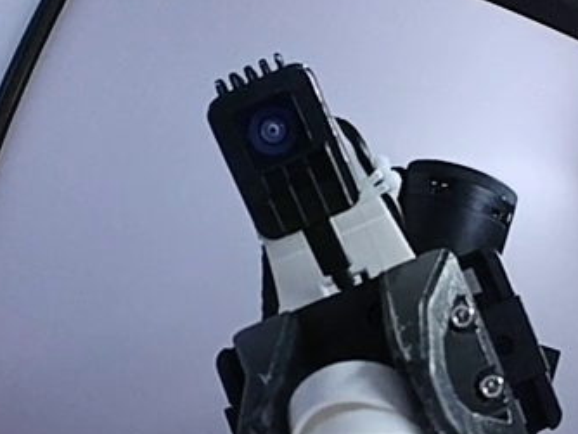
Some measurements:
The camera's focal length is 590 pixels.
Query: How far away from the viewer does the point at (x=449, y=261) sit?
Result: 6.3 inches.
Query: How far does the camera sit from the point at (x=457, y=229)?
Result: 9.8 inches.
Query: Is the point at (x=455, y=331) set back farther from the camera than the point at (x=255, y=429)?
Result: Yes.
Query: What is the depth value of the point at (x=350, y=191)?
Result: 7.1 inches.
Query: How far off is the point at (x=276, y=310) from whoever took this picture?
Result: 8.4 inches.
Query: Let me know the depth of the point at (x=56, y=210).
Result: 33.0 inches.
